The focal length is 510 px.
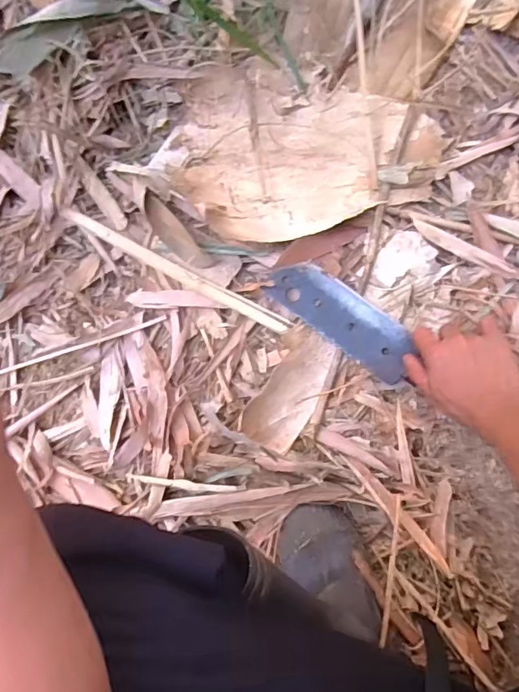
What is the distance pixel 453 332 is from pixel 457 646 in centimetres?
33.2

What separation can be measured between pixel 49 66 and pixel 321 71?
15.45 inches

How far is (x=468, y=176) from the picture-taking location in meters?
0.667

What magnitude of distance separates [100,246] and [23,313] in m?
0.153

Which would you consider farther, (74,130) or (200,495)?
(74,130)

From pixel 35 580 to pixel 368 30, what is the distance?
773 mm

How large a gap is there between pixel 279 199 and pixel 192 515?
0.436 m

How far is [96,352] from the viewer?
760 mm

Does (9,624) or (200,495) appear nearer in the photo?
(9,624)

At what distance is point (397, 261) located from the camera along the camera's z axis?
654 millimetres

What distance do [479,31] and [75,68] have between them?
0.571 meters

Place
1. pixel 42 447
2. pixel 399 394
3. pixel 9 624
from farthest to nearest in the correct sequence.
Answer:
pixel 42 447 → pixel 399 394 → pixel 9 624

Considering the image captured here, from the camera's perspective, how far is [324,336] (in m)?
0.656

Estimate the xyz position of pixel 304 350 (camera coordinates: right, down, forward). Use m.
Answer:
(0.058, 0.006, 0.658)

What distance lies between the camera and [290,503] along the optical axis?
24.41 inches

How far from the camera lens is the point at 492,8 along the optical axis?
690 millimetres

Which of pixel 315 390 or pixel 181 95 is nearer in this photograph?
pixel 315 390

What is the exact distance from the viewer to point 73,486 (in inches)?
27.41

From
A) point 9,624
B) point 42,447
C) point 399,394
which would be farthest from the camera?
point 42,447

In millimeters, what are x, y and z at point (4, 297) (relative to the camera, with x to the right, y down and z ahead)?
(-373, -71, 744)

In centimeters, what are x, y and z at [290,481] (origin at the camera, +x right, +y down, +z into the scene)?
(3.8, 16.5, 62.2)

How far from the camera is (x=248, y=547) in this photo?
0.384 metres

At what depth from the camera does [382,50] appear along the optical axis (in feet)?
2.349
